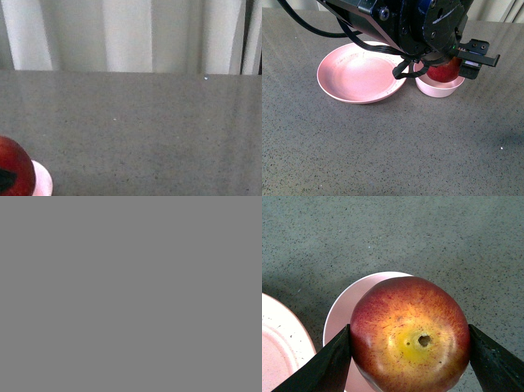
Prompt: Is the camera more than 31 inches away from the apple at <3, 165>? True or false?
Response: false

Prompt: depth from camera for the point at <149, 180>
(Unit: inches)
Response: 17.7 inches

Prompt: Need depth of the point at <167, 4> from the camera. (Unit: inches)
Response: 25.8 inches

Prompt: Depth to the point at <38, 90>, please. (Unit: inches)
Response: 26.1 inches

Prompt: Do you think the point at <179, 38> or the point at <133, 125> is closer to the camera?
Response: the point at <133, 125>

Prompt: i need the depth for the point at <239, 48>
(Unit: inches)
Response: 26.7 inches

